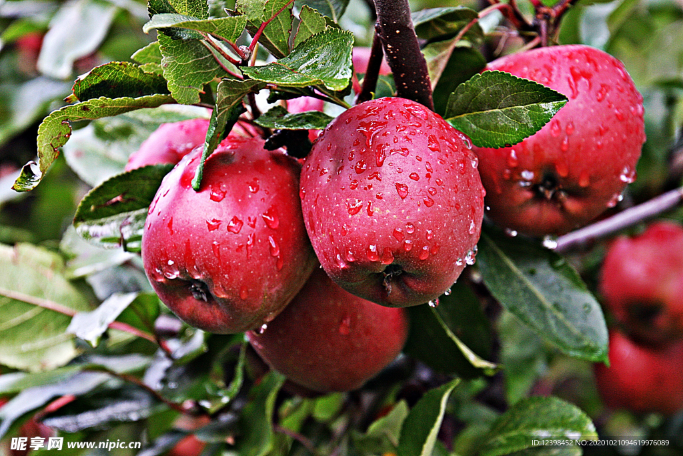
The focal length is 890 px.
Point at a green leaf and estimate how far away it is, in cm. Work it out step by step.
Location: (63, 129)
Endpoints: (12, 187), (167, 95)
Apparent span = sqrt((167 - 12)^2 + (187 - 95)^2) = 180 px
Actual span ≈ 6.3 cm
Depth = focal length * actual span / apparent span = 890 * 6.3 / 180 = 31.1 cm
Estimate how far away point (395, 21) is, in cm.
31.5
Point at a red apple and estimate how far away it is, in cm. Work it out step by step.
Location: (393, 202)
Endpoints: (374, 100), (409, 305)
Apparent span = sqrt((409 - 374)^2 + (305 - 100)^2) = 208 px
Actual span ≈ 7.2 cm
Depth = focal length * actual span / apparent span = 890 * 7.2 / 208 = 30.8 cm
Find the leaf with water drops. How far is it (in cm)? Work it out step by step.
Location: (543, 293)
Endpoints: (482, 236), (606, 353)
Apparent span = sqrt((606 - 482)^2 + (353 - 236)^2) = 170 px
Actual span ≈ 7.9 cm
Depth = focal length * actual span / apparent span = 890 * 7.9 / 170 = 41.4 cm
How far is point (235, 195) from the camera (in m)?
0.320
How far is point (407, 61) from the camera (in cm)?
33.0
